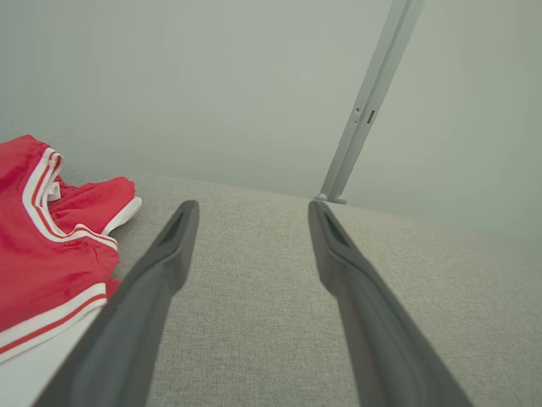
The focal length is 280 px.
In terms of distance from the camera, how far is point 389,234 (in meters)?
0.46

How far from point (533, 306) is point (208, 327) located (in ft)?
1.45

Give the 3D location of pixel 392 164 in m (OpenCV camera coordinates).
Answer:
(0.356, -0.115, 0.843)

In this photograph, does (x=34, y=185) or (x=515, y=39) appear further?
(x=515, y=39)

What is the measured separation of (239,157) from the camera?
761 millimetres

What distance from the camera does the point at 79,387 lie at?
0.161ft

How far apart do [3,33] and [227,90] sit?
20.57 inches

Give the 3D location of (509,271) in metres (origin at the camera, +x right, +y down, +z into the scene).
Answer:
(0.380, 0.108, 0.465)

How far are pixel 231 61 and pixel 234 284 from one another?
0.55m

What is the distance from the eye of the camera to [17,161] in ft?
0.81

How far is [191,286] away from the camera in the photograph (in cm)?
26.3

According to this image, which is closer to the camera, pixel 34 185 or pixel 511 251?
pixel 34 185

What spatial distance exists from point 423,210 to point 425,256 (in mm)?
588

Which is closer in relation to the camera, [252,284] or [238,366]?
[238,366]

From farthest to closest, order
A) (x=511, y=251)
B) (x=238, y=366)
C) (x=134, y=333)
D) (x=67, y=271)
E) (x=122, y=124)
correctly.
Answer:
(x=122, y=124) > (x=511, y=251) > (x=238, y=366) > (x=67, y=271) > (x=134, y=333)

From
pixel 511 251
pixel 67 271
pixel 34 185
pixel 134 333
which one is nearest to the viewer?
pixel 134 333

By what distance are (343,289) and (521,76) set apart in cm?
100.1

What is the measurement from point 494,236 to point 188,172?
0.73m

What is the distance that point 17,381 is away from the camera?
0.450 feet

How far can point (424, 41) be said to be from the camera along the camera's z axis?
0.68 metres

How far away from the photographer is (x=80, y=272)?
17.7 centimetres

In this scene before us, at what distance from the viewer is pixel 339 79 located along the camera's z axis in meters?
0.69

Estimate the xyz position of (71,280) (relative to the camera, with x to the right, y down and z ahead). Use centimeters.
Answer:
(-13.5, 5.3, 17.4)
